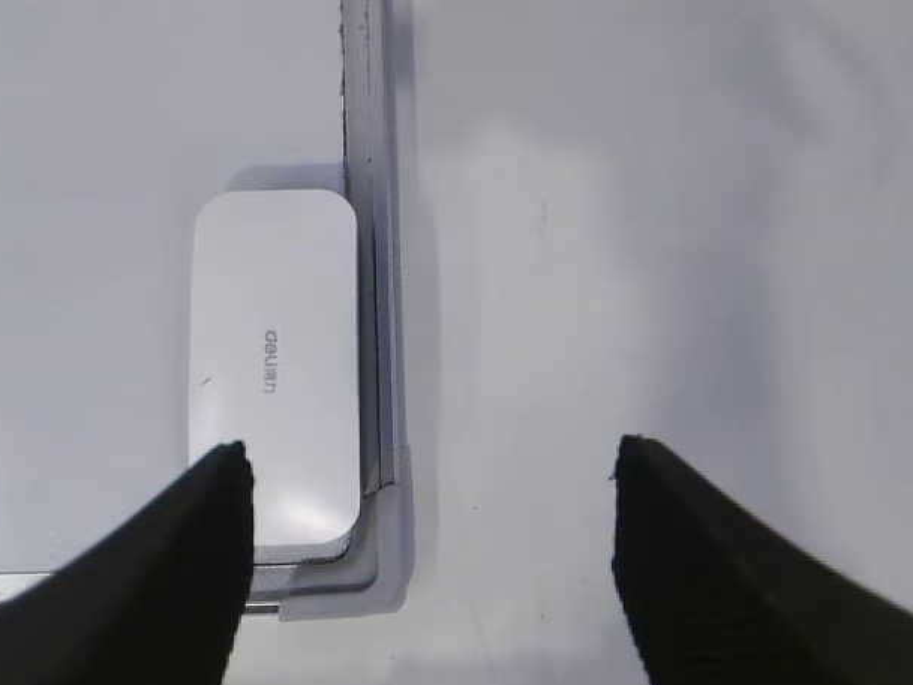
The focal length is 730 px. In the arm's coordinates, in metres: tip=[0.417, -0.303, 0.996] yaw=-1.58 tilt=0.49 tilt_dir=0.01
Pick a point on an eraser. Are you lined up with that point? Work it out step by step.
Eraser: pixel (278, 384)
Spot straight below the gripper: (426, 420)
Error right in the picture ~ -0.054 m
Error up in the picture ~ 0.016 m
Picture right, in the arm's axes = (cos(yaw), sin(yaw)) = (cos(-1.58), sin(-1.58)) = (-0.009, -1.000)
Picture up, in the arm's axes = (-sin(yaw), cos(yaw)) = (1.000, -0.009)
Move = error right * picture right + error up * picture up = -0.054 * (-0.009, -1.000) + 0.016 * (1.000, -0.009) = (0.016, 0.054) m
Goal = tip + move = (0.417, -0.303) + (0.016, 0.054) = (0.433, -0.249) m
Distance to move = sqrt(0.016**2 + 0.054**2) = 0.056 m
Lined up (within 0.02 m)? 0.056 >= 0.02, so no
